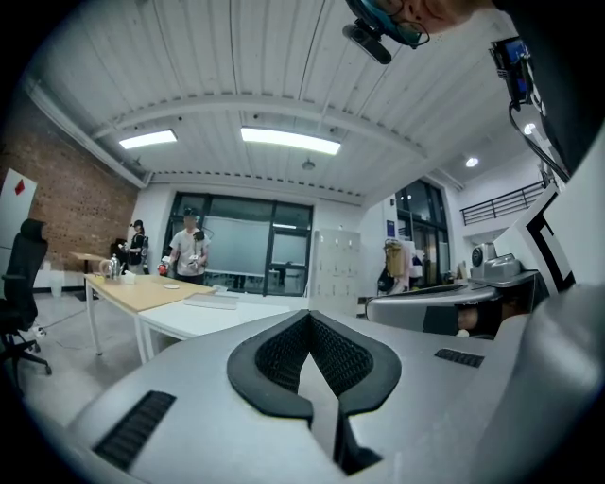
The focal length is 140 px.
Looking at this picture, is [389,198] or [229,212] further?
[389,198]

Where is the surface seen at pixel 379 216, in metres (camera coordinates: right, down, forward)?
(1.948, -0.639, 3.646)

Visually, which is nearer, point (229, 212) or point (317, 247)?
point (317, 247)

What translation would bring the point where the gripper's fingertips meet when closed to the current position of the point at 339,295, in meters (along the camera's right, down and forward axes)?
(0.599, 1.002, 2.491)

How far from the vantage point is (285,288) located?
3204 mm

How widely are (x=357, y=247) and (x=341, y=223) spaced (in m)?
0.789

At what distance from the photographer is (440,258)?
4424 millimetres

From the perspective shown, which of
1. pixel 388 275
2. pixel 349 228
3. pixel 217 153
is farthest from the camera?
pixel 349 228

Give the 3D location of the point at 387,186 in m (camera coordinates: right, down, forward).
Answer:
(1.628, -1.109, 2.637)

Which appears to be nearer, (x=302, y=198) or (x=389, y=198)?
(x=302, y=198)

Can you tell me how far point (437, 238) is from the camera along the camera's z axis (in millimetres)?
4554

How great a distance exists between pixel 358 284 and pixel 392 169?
231.7 cm

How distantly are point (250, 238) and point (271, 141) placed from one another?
7.306 feet

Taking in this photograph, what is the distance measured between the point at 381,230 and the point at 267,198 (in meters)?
3.060

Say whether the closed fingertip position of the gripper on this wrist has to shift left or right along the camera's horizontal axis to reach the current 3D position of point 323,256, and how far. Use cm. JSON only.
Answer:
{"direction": "right", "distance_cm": 28.7}

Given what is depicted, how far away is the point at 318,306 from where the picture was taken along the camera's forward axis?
2490 mm

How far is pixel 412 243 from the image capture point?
3.199 m

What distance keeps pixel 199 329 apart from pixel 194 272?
5.035ft

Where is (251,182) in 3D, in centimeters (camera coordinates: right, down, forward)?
(-124.7, -127.9, 293.7)

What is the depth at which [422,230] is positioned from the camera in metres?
4.410

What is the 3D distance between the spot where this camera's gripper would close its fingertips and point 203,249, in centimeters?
212.5

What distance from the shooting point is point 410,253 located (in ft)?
9.665

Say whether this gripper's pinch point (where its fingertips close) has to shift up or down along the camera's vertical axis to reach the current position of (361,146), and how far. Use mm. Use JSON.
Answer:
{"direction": "up", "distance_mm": 1501}

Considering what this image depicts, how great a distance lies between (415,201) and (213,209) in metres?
6.578

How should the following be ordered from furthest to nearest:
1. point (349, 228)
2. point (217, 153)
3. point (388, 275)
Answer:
point (349, 228) → point (388, 275) → point (217, 153)

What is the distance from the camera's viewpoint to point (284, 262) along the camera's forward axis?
3274mm

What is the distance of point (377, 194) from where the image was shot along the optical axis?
2.954m
